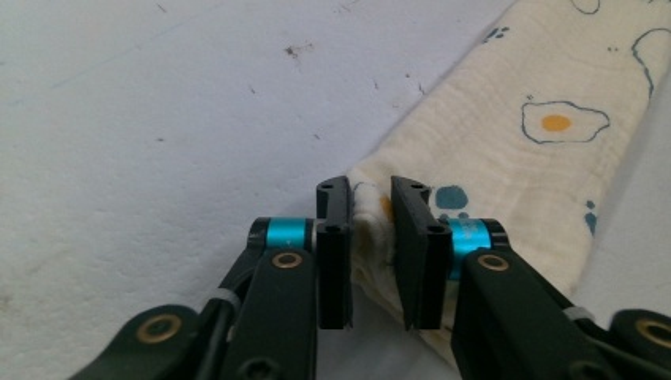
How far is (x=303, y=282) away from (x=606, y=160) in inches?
5.54

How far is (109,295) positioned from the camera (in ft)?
0.31

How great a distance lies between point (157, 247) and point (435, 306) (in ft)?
0.27

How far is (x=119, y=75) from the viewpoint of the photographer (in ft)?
0.42

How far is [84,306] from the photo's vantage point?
0.09 m

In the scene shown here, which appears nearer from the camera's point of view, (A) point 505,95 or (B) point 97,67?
(B) point 97,67

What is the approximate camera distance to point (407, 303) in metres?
0.08

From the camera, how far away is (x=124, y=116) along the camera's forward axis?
121 millimetres

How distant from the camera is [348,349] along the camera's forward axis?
3.98 inches

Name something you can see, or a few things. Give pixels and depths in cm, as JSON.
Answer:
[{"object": "folded cloth", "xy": [505, 149], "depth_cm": 13.2}]

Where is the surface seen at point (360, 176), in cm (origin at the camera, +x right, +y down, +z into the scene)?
(0.7, -0.4, 10.6)

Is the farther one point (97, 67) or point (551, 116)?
point (551, 116)

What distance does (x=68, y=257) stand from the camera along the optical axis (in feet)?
0.32

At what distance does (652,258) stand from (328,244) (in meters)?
0.14

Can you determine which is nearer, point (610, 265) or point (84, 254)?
point (84, 254)

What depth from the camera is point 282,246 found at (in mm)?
78

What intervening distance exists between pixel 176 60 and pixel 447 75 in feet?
0.38

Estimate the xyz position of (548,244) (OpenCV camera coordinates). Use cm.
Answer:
(6.5, 1.7, 10.5)
